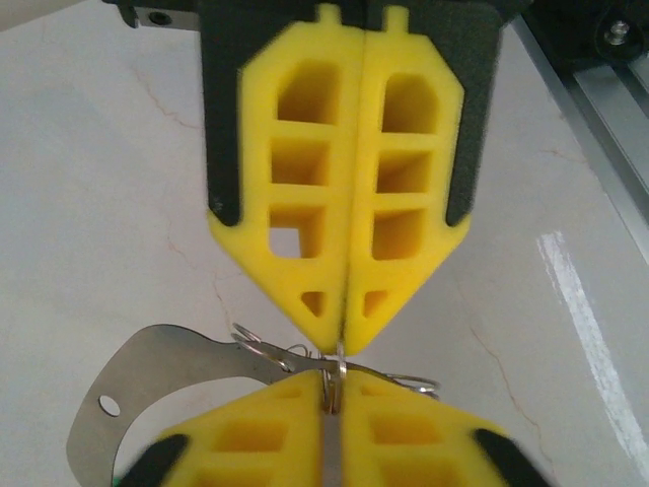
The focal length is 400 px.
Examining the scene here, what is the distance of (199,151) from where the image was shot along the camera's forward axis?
0.313 metres

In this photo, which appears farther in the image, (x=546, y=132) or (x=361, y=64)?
(x=546, y=132)

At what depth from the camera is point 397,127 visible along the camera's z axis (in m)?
0.082

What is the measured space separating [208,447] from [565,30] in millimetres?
314

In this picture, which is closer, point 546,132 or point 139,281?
point 546,132

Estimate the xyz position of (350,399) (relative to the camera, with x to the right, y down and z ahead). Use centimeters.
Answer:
(0.5, 2.9, 7.5)

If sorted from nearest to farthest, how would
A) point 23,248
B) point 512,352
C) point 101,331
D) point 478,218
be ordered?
point 512,352, point 478,218, point 101,331, point 23,248

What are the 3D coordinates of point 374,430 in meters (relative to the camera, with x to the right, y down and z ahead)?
(0.009, 0.033, 0.070)

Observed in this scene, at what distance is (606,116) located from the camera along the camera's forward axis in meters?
0.233

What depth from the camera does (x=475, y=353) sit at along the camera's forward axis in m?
0.190

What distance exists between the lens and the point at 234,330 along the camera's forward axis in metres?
0.230

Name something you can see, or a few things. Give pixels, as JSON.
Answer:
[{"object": "small split ring", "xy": [341, 368]}, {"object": "keyring", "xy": [266, 350]}]

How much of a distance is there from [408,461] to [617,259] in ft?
0.625

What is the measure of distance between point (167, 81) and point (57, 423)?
293 millimetres

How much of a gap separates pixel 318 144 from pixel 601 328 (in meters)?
0.179

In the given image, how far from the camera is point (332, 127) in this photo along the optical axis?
0.069 meters

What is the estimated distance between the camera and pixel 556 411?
17.1cm

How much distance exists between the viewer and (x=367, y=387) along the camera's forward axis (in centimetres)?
8.1
